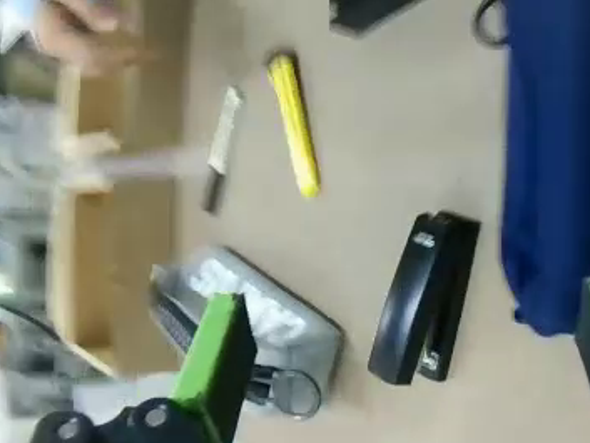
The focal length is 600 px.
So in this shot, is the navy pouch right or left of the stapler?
right
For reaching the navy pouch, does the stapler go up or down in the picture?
up
